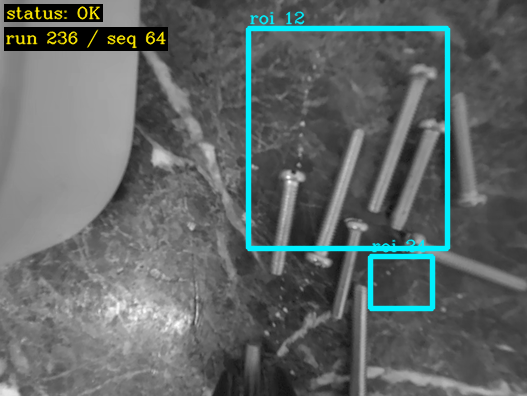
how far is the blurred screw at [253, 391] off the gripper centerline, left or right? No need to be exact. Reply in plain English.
Best guess: 1 millimeter right.

